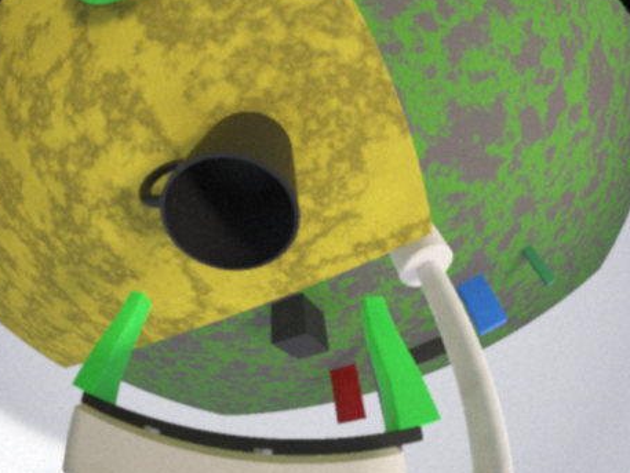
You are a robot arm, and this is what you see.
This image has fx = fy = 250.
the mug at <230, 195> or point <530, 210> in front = the mug at <230, 195>
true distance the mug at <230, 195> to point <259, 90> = 10.8 centimeters
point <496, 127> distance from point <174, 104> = 127.1 centimeters
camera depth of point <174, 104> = 18.0 centimeters
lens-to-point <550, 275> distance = 123.2 centimeters
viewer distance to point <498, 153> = 95.8 centimeters
